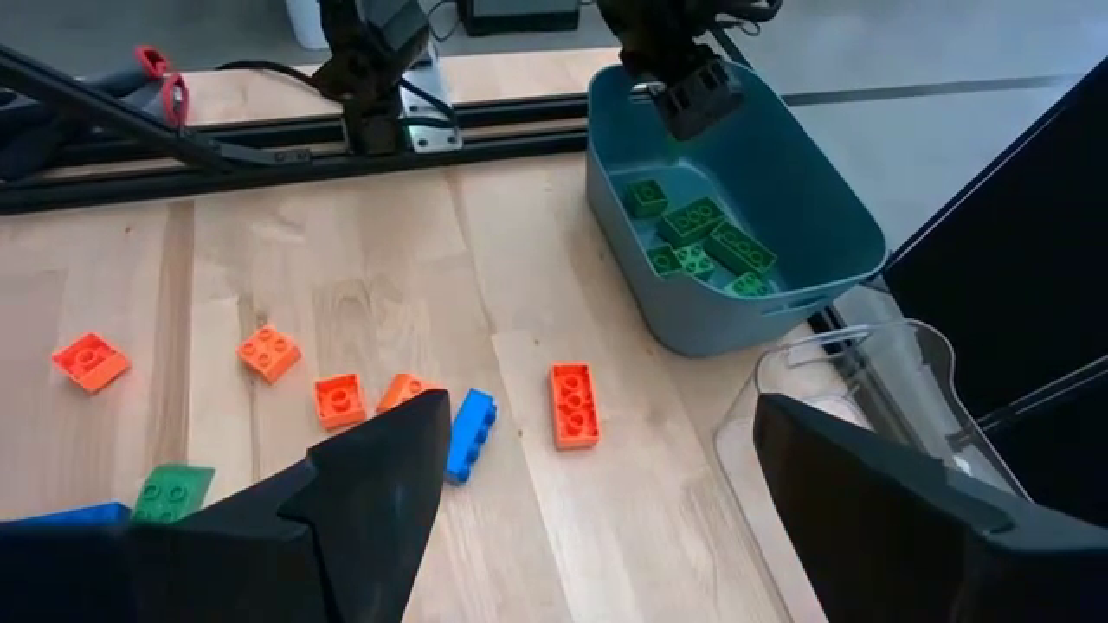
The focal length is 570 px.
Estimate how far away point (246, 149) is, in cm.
51.8
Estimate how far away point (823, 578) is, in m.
0.086
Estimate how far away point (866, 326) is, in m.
0.503
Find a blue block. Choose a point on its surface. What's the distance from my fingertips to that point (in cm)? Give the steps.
Where the fingertips would meet: at (612, 411), depth ≈ 10.9 cm
Blue block: at (468, 431), depth ≈ 40.3 cm
Ahead = object depth - fingertip depth = 40.3 - 10.9 = 29.4 cm
Right of the fingertips ≈ -7.4 cm
Down from the fingertips ≈ 6.5 cm
Total distance = √(ahead² + right² + down²) = √(29.4² + (-7.4)² + 6.5²) = 31.0 cm
